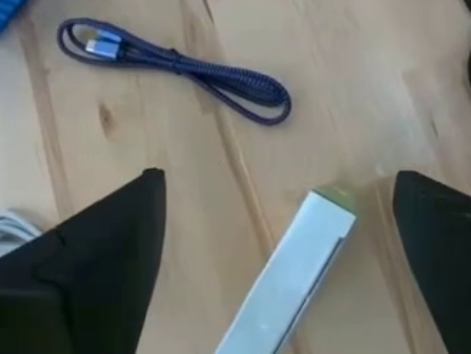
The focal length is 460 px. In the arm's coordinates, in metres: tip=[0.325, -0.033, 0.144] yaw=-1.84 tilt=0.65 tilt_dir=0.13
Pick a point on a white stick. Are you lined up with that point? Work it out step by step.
White stick: pixel (289, 274)
Spot straight below the gripper: (300, 195)
Gap right in the image ≈ -0.004 m
Gap up in the image ≈ -0.022 m
Image right, in the arm's axes = (cos(yaw), sin(yaw)) = (cos(-1.84), sin(-1.84)) = (-0.266, -0.964)
Image up, in the arm's axes = (-sin(yaw), cos(yaw)) = (0.964, -0.266)
Move = gap right * image right + gap up * image up = -0.004 * (-0.266, -0.964) + (-0.022) * (0.964, -0.266) = (-0.020, 0.010) m
Target = tip + move = (0.325, -0.033) + (-0.020, 0.010) = (0.305, -0.023) m
Length of the move = sqrt((-0.020)^2 + 0.010^2) = 0.022 m
Lined up (within 0.02 m)? 0.022 >= 0.02, so no
